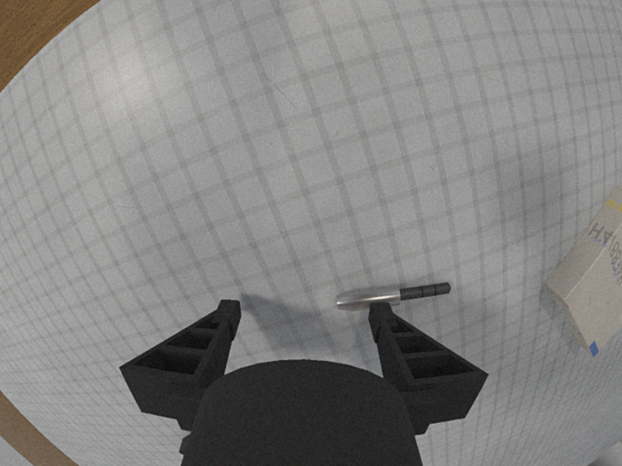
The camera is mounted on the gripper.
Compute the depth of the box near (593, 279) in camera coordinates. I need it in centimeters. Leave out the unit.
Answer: 13.7
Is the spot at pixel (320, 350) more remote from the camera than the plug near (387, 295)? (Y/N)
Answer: Y
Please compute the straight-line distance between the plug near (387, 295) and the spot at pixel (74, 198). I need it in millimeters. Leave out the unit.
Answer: 177
